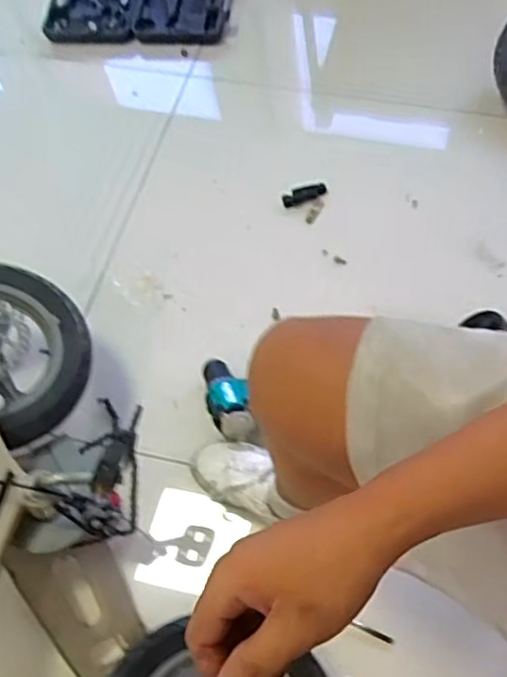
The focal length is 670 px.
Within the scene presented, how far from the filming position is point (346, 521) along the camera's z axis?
338 millimetres

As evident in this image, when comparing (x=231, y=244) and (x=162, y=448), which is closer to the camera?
(x=162, y=448)

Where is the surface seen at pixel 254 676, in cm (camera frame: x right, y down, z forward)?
(0.0, 17.5, 32.8)

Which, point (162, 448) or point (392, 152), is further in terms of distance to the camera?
point (392, 152)

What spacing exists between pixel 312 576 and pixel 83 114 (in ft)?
5.830

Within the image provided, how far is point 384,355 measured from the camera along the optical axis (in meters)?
0.441

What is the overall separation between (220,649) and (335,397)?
194 mm

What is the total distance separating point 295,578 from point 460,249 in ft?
3.055

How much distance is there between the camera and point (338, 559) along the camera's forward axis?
0.330 metres

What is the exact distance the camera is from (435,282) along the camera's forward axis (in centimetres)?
113.5

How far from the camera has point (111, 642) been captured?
2.937 feet

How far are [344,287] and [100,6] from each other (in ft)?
2.771

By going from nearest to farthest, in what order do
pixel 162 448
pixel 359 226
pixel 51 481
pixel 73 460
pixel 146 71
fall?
pixel 51 481, pixel 73 460, pixel 162 448, pixel 359 226, pixel 146 71

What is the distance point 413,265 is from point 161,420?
499 millimetres

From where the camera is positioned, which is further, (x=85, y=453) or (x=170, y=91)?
(x=170, y=91)

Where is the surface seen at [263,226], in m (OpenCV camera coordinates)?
(0.022, -0.196, 1.236)

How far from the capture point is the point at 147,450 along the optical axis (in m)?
1.067

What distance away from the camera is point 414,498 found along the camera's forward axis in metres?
0.334

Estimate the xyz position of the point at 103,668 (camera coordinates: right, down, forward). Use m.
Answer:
(-0.203, 0.444, 0.874)

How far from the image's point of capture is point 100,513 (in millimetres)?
883

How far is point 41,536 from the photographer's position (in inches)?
35.02

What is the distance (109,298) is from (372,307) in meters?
0.444

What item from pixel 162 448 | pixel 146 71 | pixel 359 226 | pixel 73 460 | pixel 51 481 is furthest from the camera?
pixel 146 71
